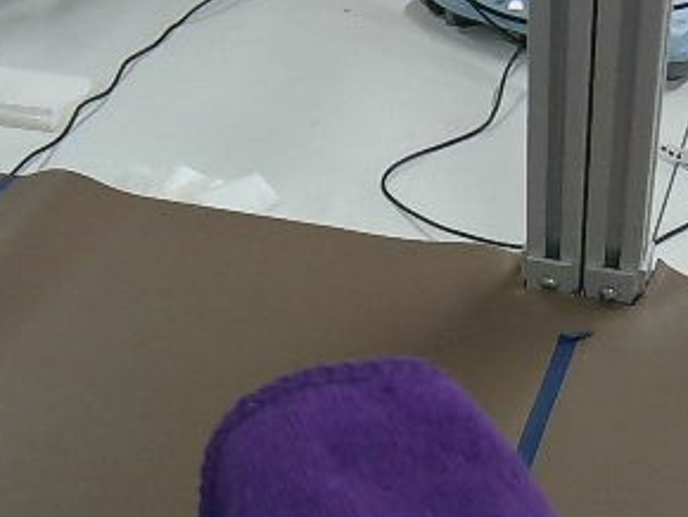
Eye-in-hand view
Operator: If I'm looking through this camera, how far away is the spot at (577, 423)? Reply in plain English.
Robot: Looks like 53.4 centimetres.
Operator: Work out which of the spot at (468, 162) and the spot at (1, 188) is closer to the camera. Reply in plain English.
Robot: I'd say the spot at (1, 188).
Operator: whats closer to the camera the spot at (319, 155) or the spot at (88, 240)
Reply in plain English.
Robot: The spot at (88, 240), it seems.
Operator: is the spot at (634, 55) further away than 71 centimetres from cam
Robot: no
Operator: How far does the camera sit from the spot at (568, 110)? Reply in plain English.
Robot: 52.6 centimetres.
